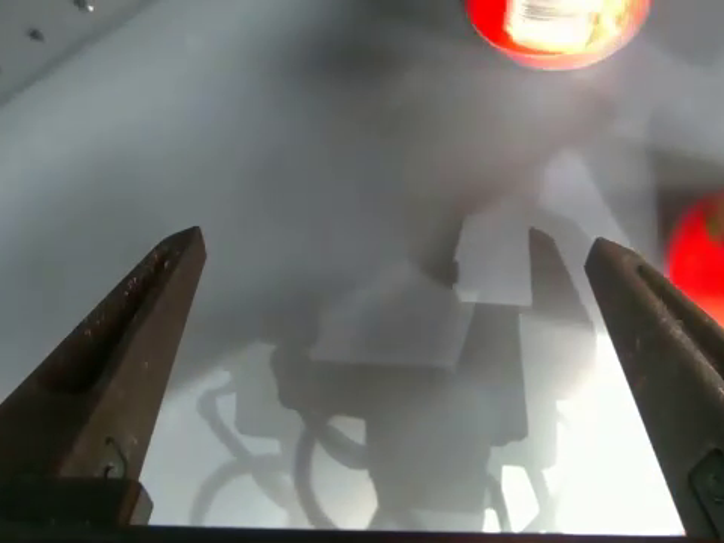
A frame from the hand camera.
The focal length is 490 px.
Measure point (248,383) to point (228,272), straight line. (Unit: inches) My estimate is 1.7in.
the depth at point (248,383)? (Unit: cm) The camera is 17.6cm from point (248,383).
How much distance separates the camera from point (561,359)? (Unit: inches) About 6.4in from the camera.
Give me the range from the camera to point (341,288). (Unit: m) Roughly 0.177m.
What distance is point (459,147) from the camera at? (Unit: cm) Somewhere near 18.0cm.
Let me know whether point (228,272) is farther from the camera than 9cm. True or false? true
